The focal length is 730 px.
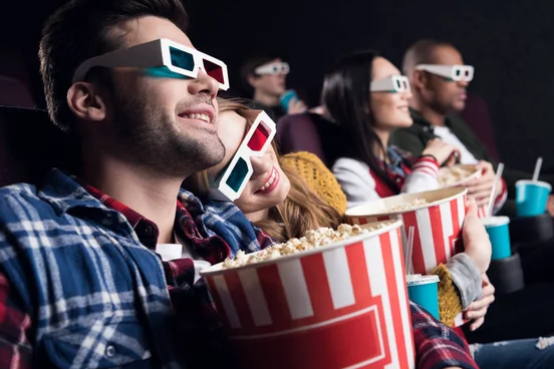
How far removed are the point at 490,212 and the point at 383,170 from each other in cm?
60

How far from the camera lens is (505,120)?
204 inches

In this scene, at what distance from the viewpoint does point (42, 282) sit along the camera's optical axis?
2.97ft

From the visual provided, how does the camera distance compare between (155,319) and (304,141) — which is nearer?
(155,319)

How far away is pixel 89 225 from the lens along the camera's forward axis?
40.1 inches

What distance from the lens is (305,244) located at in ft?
2.83

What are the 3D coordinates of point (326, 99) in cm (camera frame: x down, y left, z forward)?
(-32, -18, 271)

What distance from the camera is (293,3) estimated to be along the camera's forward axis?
189 inches

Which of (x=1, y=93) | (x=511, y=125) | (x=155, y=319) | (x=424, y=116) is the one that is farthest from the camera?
(x=511, y=125)

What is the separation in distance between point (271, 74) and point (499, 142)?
1.87 metres

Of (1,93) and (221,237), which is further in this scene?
(1,93)

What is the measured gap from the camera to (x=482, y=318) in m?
1.42

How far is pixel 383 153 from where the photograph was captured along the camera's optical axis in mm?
2607

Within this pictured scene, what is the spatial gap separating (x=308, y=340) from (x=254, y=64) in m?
3.68

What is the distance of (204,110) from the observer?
1185 mm

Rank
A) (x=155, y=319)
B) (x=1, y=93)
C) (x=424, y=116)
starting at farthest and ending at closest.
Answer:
(x=424, y=116)
(x=1, y=93)
(x=155, y=319)

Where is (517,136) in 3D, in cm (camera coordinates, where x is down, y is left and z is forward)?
(-34, -171, 517)

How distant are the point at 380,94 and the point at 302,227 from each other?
1201mm

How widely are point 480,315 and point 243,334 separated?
694 mm

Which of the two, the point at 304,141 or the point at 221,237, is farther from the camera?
the point at 304,141

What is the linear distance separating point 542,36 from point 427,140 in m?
2.45

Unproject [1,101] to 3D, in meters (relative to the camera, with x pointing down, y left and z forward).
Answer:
(-0.23, 0.77, 2.04)

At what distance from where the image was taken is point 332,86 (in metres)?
2.69
